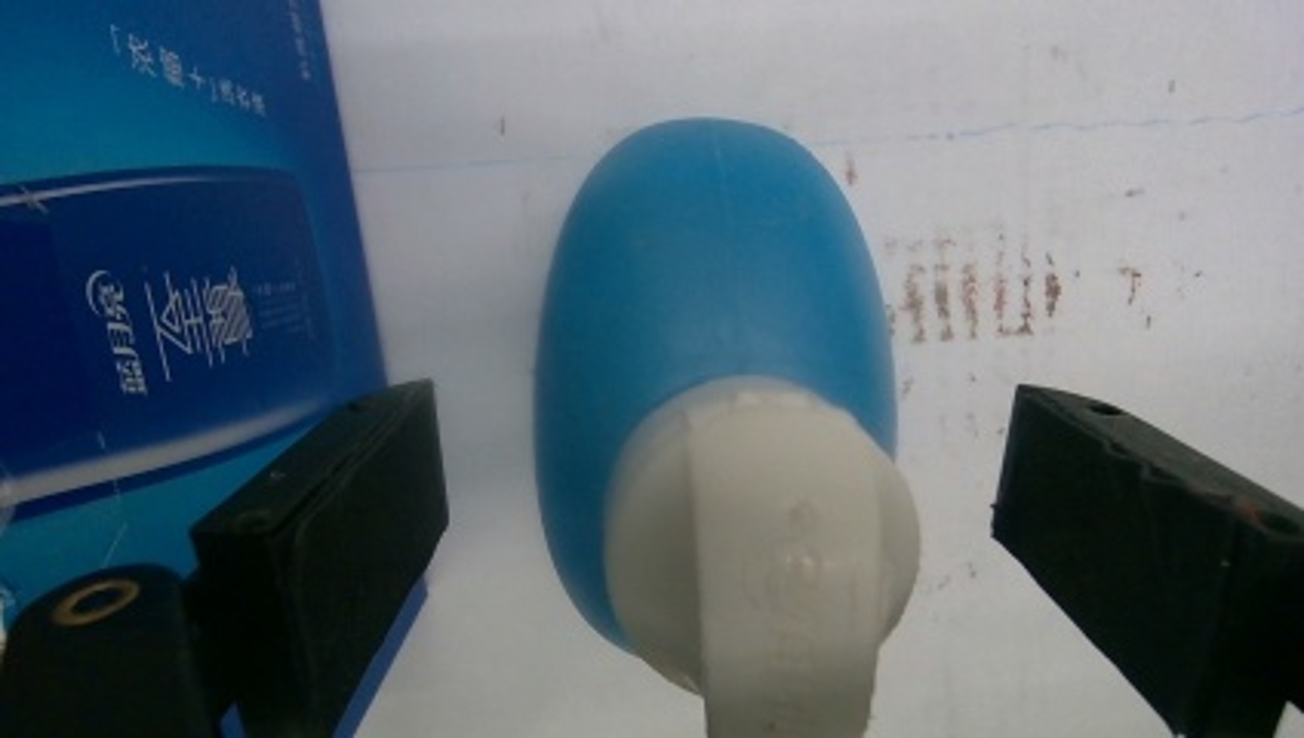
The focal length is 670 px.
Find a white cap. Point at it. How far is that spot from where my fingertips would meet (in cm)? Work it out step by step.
Where the fingertips would meet: at (709, 414), depth: about 11.4 cm
White cap: at (764, 524), depth: about 6.1 cm
Ahead = object depth - fingertip depth = 6.1 - 11.4 = -5.3 cm
Right of the fingertips: about 0.1 cm
Down from the fingertips: about 0.7 cm
Total distance = sqrt(ahead^2 + right^2 + down^2) = sqrt((-5.3)^2 + 0.1^2 + 0.7^2) = 5.3 cm
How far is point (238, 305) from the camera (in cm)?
15.0
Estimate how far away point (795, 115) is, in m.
0.240
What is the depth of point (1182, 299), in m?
0.265
